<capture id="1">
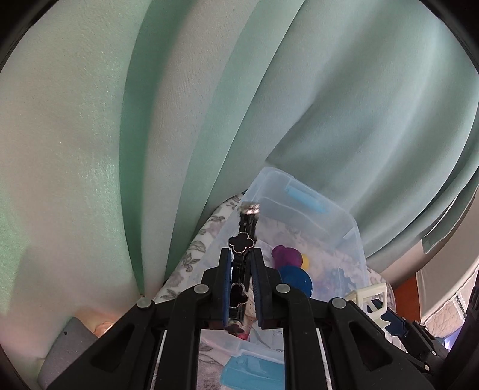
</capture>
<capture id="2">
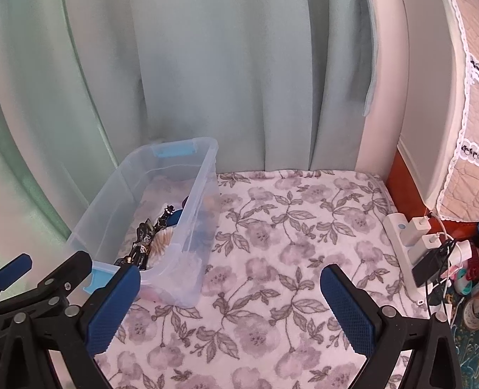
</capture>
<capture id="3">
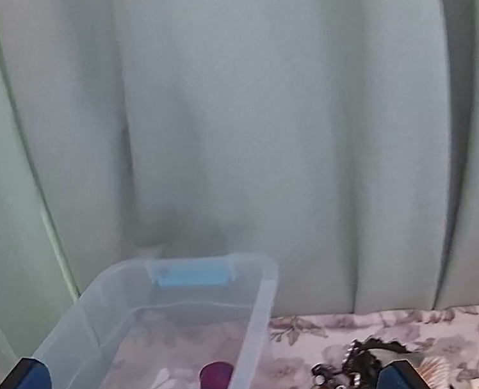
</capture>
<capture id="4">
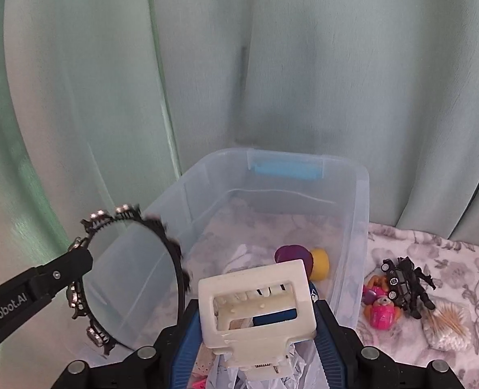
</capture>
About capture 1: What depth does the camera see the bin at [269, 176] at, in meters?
0.295
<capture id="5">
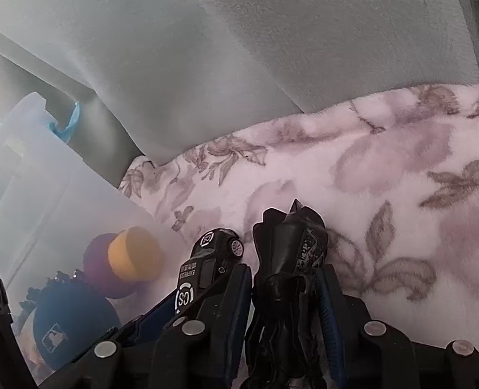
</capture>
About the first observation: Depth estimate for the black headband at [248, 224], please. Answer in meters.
0.120
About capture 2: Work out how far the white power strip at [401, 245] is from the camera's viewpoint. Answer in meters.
0.316
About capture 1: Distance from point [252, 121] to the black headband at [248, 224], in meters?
0.234
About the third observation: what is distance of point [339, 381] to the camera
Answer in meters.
0.361
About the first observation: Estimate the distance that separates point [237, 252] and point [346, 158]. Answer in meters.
0.277
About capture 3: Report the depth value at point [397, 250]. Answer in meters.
0.449
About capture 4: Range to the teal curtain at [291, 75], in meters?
0.287
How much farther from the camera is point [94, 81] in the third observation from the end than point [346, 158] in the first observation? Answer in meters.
0.166
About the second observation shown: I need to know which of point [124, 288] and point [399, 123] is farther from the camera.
point [399, 123]
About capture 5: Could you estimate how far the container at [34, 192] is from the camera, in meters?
0.151
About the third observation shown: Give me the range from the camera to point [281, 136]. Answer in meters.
0.429
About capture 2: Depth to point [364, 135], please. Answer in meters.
0.453
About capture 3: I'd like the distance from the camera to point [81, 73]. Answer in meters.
0.438
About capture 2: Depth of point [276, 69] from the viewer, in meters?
0.336
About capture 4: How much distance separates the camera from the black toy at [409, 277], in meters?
0.269
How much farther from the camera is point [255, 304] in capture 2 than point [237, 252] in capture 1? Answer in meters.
0.212
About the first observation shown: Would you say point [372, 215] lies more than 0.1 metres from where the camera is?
yes
